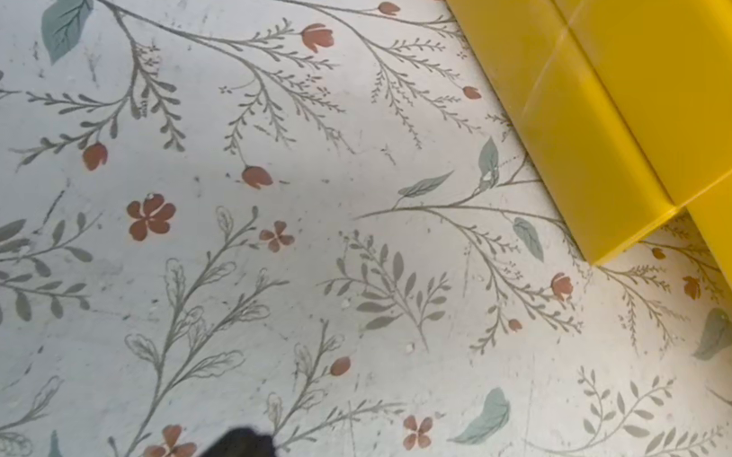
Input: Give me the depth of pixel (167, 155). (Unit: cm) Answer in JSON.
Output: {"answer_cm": 28.0}
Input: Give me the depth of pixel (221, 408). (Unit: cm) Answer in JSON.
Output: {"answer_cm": 25.3}
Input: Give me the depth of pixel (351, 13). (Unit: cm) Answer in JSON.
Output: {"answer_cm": 31.7}
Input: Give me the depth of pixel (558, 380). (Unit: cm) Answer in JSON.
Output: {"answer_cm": 27.1}
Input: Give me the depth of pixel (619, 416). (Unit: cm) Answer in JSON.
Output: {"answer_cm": 26.8}
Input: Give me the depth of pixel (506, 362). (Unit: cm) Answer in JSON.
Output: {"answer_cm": 27.0}
